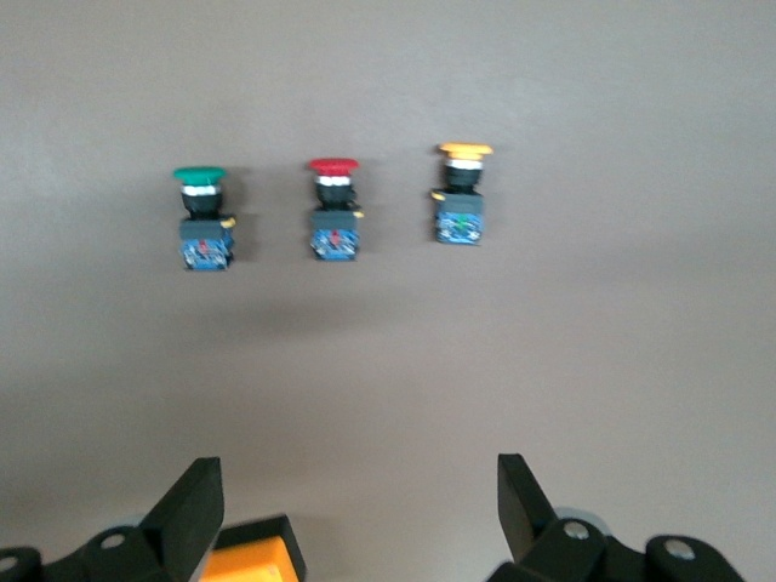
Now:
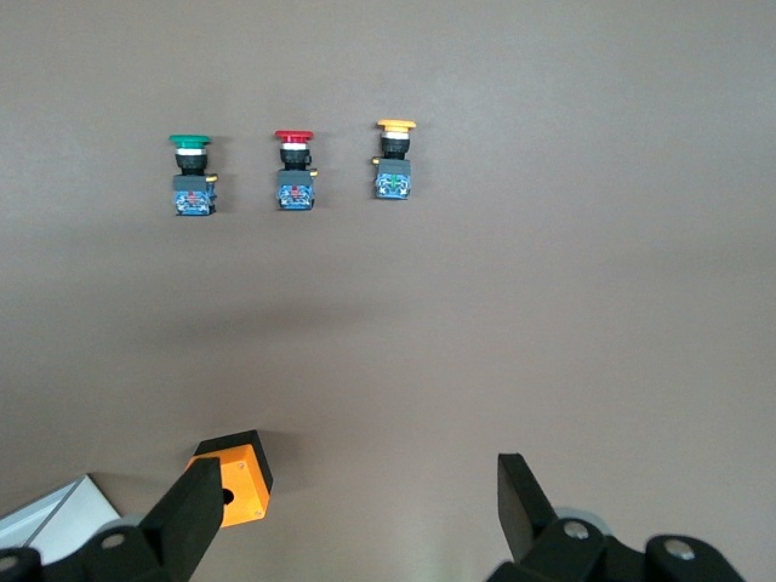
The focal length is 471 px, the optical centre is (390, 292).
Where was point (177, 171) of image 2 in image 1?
[185, 214]
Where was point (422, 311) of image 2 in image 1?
[489, 374]
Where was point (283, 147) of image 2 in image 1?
[319, 181]
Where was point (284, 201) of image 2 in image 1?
[321, 250]
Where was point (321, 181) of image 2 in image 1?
[367, 220]
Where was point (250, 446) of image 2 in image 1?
[280, 540]
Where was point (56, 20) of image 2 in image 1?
[22, 21]
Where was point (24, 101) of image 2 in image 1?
out of view
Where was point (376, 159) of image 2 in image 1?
[438, 194]
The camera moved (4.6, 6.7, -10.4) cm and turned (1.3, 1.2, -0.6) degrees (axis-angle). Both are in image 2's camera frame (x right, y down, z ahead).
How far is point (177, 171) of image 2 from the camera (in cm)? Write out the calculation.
Match in image 1: (185, 214)
Lens distortion: small
Without the rotation = (185, 214) rotated by (-1.3, -1.2, 0.6) degrees = (175, 222)
Shift in y = 222 − 171 = 51 px
Pixels from centre = 222 − 292 = -70 px
Depth = (focal length × move down − pixels from centre × move ahead) / shift = (471 × 6.7 − (-70) × (-10.4)) / 51 = (3155.7 − 728) / 51 = 2427.7 / 51 = 47.6 cm
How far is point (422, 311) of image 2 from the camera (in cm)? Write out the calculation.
Match in image 1: (489, 374)
Lens distortion: small
Without the rotation = (489, 374) rotated by (-1.3, -1.2, 0.6) degrees = (478, 386)
Shift in y = 386 − 311 = 75 px
Pixels from centre = 386 − 292 = 94 px
Depth = (focal length × move down − pixels from centre × move ahead) / shift = (471 × 6.7 − 94 × (-10.4)) / 75 = (3155.7 − (-977.6)) / 75 = 4133.3 / 75 = 55.1 cm
